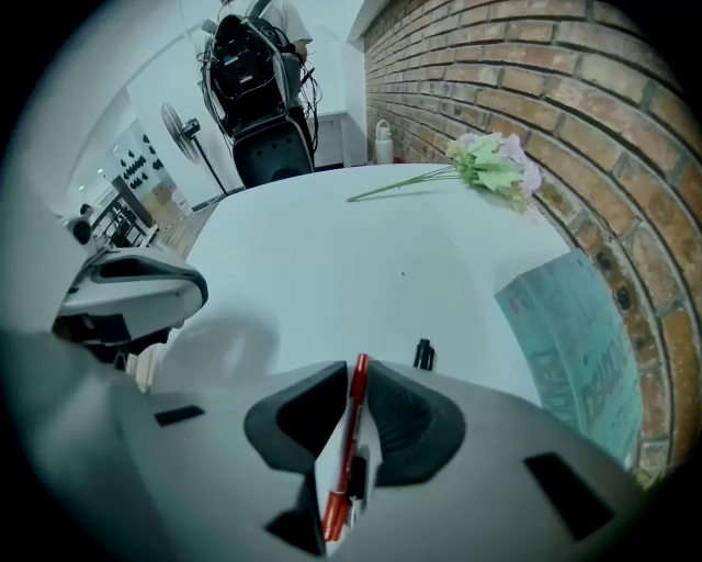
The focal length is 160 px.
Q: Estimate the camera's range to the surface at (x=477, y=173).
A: 0.185 m
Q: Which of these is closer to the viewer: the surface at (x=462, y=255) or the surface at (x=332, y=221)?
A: The surface at (x=462, y=255)
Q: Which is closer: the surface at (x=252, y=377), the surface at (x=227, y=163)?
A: The surface at (x=252, y=377)
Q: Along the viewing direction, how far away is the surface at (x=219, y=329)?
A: 0.129 m
